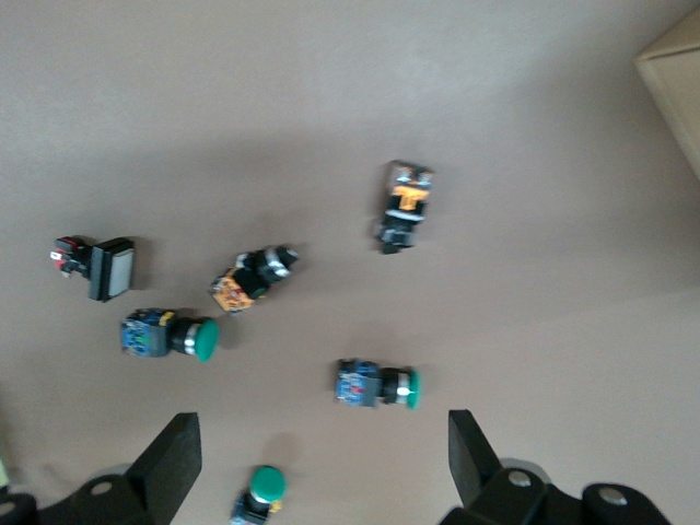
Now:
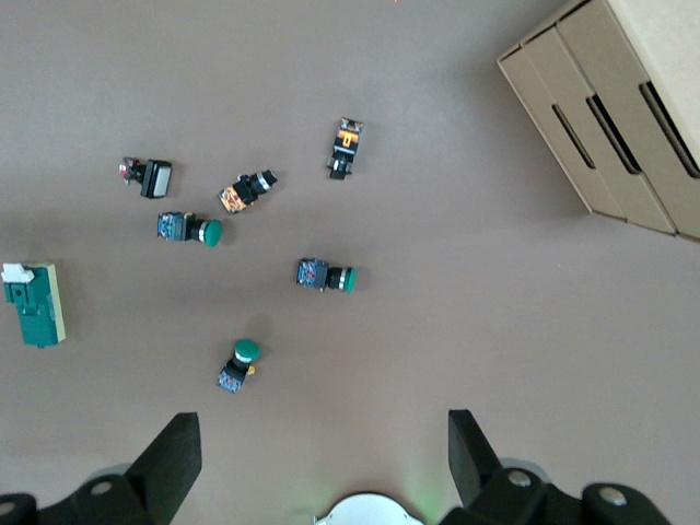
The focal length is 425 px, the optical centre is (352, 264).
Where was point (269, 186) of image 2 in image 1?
[286, 270]
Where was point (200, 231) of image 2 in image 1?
[187, 341]
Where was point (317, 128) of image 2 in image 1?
[356, 177]
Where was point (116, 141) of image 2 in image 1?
[43, 214]
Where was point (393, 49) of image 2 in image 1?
[471, 49]
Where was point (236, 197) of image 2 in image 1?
[238, 291]
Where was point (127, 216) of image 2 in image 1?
[75, 318]
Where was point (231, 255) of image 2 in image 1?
[235, 361]
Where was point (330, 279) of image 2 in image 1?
[384, 392]
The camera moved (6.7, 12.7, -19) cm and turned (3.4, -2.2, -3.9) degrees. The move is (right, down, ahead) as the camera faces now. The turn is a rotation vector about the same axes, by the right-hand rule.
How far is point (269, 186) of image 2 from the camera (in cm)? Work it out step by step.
Match in image 1: (286, 270)
Lens distortion: small
Without the rotation = (286, 270) rotated by (-3.4, 2.2, 3.9) degrees = (301, 291)
Parallax in y = 291 − 186 = 105 px
Pixels from centre = 291 − 264 = 27 px
Depth = (focal length × move down − pixels from centre × move ahead) ÷ parallax = (425 × 12.7 − 27 × (-19)) ÷ 105 = (5397.5 − (-513)) ÷ 105 = 5910.5 ÷ 105 = 56.3 cm
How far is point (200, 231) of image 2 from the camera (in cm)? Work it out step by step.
Match in image 1: (187, 341)
Lens distortion: small
Without the rotation = (187, 341) rotated by (-3.4, 2.2, 3.9) degrees = (198, 355)
Parallax in y = 355 − 231 = 124 px
Pixels from centre = 355 − 264 = 91 px
Depth = (focal length × move down − pixels from centre × move ahead) ÷ parallax = (425 × 12.7 − 91 × (-19)) ÷ 124 = (5397.5 − (-1729)) ÷ 124 = 7126.5 ÷ 124 = 57.5 cm
